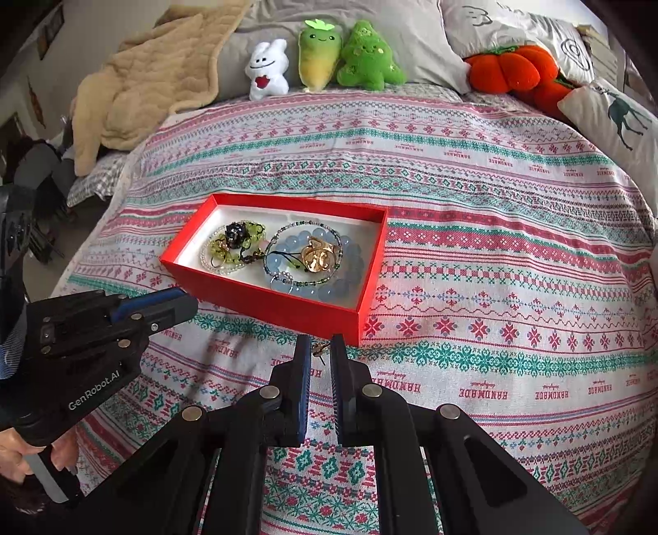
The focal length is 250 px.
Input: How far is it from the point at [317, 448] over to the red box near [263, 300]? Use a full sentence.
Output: The point at [317, 448] and the red box near [263, 300] are 111 mm apart.
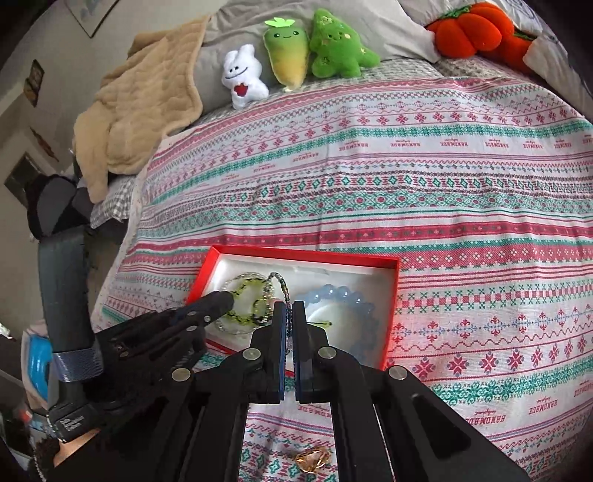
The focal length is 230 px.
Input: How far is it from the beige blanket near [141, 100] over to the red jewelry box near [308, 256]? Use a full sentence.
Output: The beige blanket near [141, 100] and the red jewelry box near [308, 256] are 983 mm apart.
